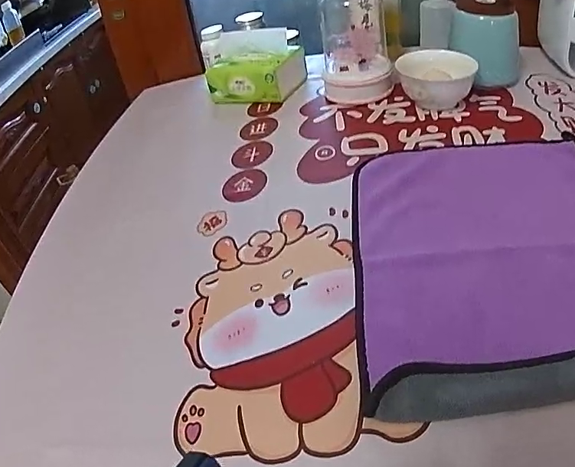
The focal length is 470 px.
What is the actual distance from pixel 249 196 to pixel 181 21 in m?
0.503

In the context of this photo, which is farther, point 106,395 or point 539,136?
point 539,136

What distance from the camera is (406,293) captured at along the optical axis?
39.3cm

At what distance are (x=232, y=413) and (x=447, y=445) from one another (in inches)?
6.60

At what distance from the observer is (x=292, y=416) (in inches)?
13.28

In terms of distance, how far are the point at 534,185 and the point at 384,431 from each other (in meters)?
0.323

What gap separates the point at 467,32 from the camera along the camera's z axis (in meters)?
0.607

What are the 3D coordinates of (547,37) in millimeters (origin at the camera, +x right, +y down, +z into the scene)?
(417, -365, 683)

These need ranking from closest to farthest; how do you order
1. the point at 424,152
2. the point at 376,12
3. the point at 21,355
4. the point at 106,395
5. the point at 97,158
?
the point at 106,395 → the point at 21,355 → the point at 424,152 → the point at 376,12 → the point at 97,158

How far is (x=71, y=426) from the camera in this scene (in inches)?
14.91

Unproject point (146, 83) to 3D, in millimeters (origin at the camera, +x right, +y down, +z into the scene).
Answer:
(-311, -323, 941)

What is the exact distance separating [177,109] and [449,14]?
18.77 inches

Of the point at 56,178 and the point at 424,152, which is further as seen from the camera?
the point at 56,178

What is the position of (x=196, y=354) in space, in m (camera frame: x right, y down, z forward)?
(-0.083, 0.102, 0.401)

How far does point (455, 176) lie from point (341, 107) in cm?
23.9

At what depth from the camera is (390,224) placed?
18.09 inches

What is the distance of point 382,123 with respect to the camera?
2.029ft

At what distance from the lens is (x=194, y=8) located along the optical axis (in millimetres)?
838

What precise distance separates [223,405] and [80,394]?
15.6cm

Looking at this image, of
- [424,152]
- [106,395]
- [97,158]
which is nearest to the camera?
[106,395]

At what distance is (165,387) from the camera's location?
1.262ft

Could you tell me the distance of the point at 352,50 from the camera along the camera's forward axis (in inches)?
25.64

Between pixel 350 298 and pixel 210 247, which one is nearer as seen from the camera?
pixel 350 298
